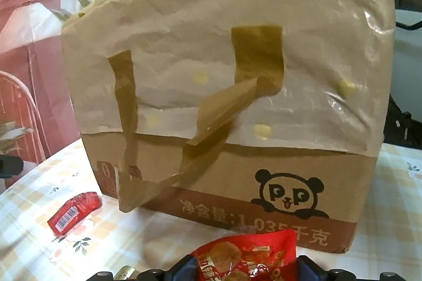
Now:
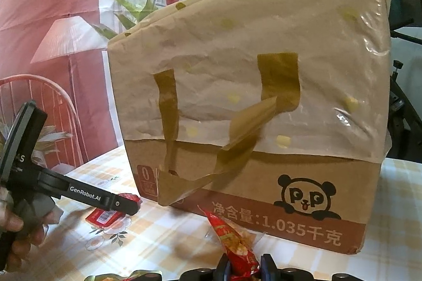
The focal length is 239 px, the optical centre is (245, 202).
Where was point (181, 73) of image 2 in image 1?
[139, 53]
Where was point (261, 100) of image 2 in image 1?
[235, 83]
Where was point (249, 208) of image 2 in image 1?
[223, 206]
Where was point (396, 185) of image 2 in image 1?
[378, 170]
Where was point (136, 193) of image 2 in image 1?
[98, 190]
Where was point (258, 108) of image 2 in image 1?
[232, 93]
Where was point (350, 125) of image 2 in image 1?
[344, 113]
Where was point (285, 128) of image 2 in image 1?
[265, 116]
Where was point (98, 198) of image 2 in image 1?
moved
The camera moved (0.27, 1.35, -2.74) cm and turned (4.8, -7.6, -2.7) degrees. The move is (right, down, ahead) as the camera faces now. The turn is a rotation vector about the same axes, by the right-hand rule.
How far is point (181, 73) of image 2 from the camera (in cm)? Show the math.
Match in image 1: (139, 53)
Lens distortion: too large to triangulate
Depth ~ 17.8 cm
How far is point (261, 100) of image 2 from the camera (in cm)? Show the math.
Match in image 1: (235, 83)
Lens distortion: too large to triangulate
Depth ~ 15.9 cm
